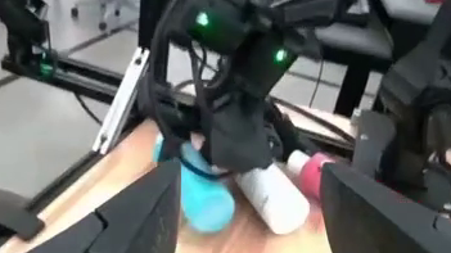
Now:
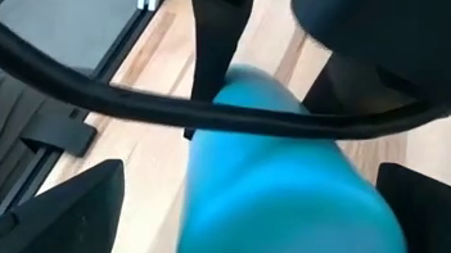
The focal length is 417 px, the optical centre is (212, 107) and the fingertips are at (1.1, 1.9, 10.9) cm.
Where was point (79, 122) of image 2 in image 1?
[32, 215]
